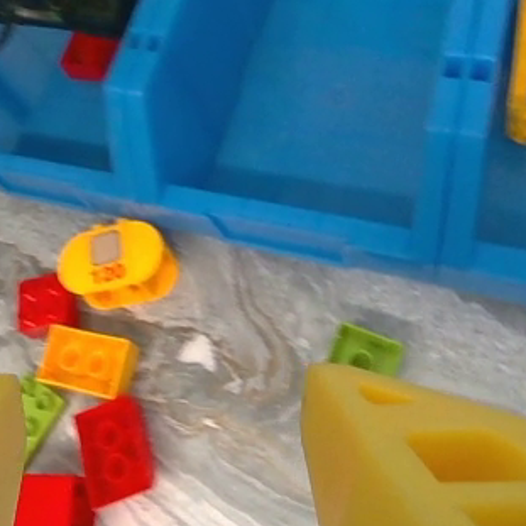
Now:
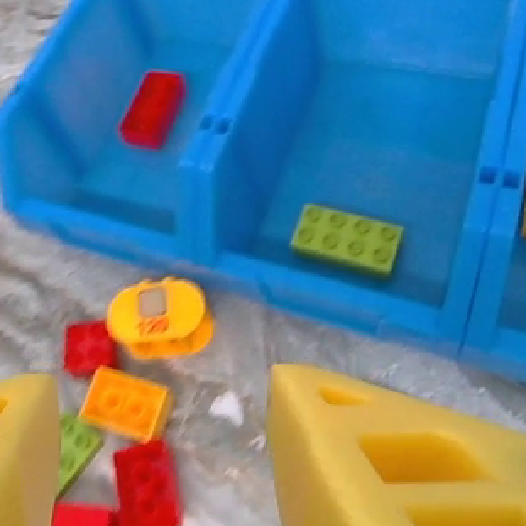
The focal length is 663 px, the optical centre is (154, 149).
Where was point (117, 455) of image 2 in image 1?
[79, 417]
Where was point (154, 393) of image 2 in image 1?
[116, 346]
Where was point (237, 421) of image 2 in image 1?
[210, 367]
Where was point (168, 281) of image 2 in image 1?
[121, 224]
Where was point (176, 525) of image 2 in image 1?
[149, 486]
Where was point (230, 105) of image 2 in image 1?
[161, 19]
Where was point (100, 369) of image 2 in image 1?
[57, 325]
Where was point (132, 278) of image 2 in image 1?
[84, 224]
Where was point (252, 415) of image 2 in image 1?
[226, 359]
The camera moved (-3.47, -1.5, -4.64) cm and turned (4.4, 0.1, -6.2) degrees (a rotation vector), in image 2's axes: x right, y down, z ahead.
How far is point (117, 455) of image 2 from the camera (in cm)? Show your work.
Same point in image 1: (79, 417)
Lens distortion: small
Without the rotation = (79, 417) rotated by (-4.4, -0.1, 6.2) degrees = (43, 468)
Parallax in x = 43 - 117 = -74 px
Pixels from centre = 43 - 154 = -111 px
Depth = (focal length * move right - pixels from centre * move ahead) / parallax = (663 * (-3.47) - (-111) * (-4.64)) / (-74) = (-2300.61 - 515.04) / (-74) = -2815.65 / (-74) = 38.0 cm
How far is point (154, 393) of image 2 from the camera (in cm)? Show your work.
Same point in image 1: (116, 346)
Lens distortion: small
Without the rotation = (116, 346) rotated by (-4.4, -0.1, 6.2) degrees = (89, 397)
Parallax in x = 89 - 154 = -65 px
Pixels from centre = 89 - 154 = -65 px
Depth = (focal length * move right - pixels from centre * move ahead) / parallax = (663 * (-3.47) - (-65) * (-4.64)) / (-65) = (-2300.61 - 301.6) / (-65) = -2602.21 / (-65) = 40.0 cm
